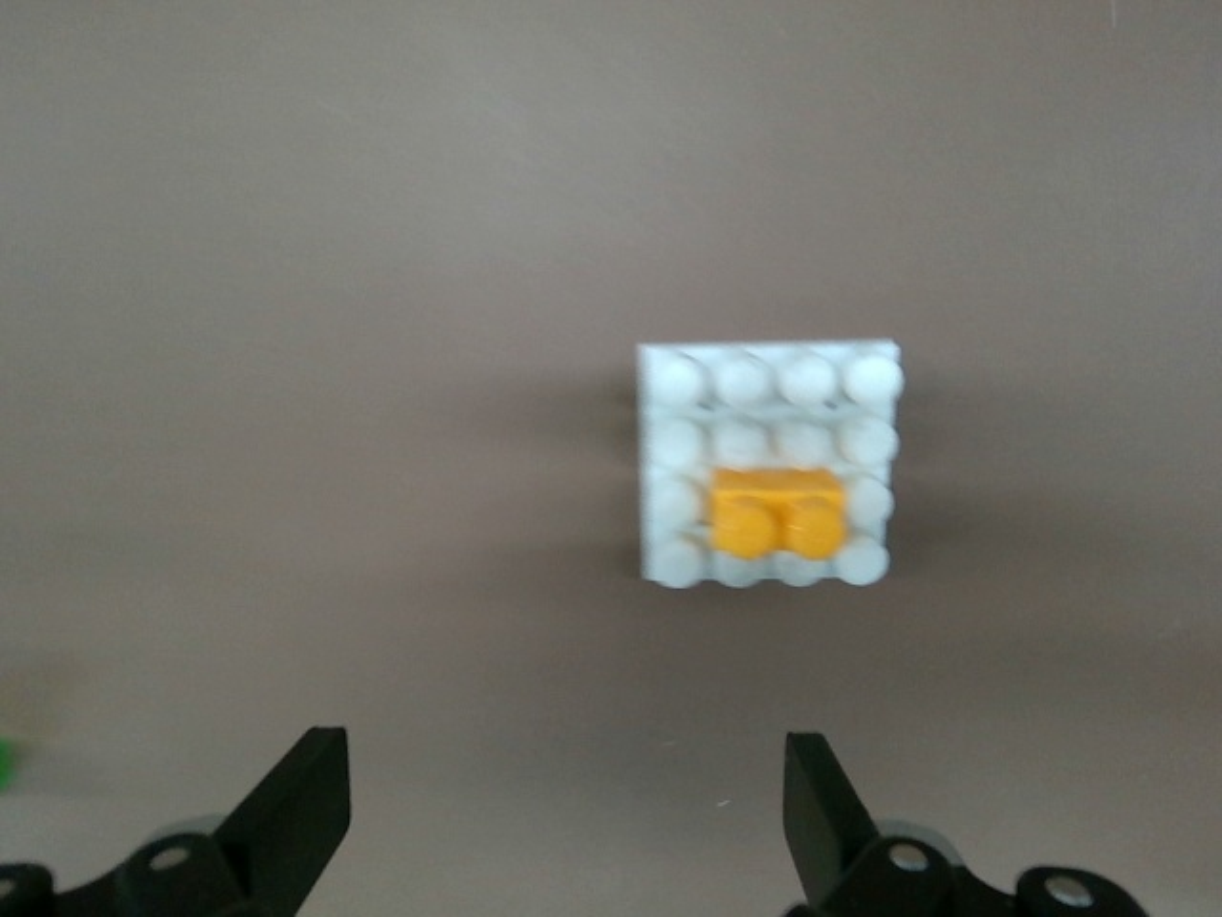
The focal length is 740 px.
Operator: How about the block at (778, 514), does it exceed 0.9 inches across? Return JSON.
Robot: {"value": true}
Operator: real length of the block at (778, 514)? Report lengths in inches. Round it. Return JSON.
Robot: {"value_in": 3}
